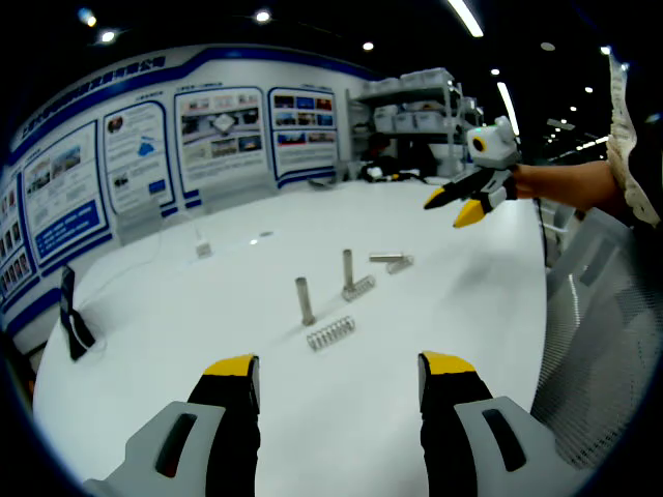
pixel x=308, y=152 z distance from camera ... 2.375 metres
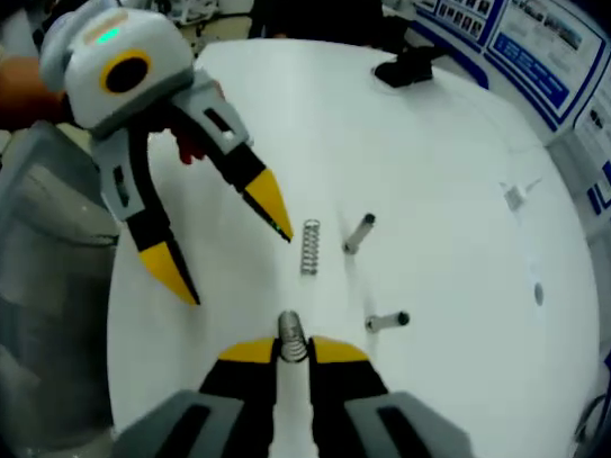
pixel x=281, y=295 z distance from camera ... 0.205 metres
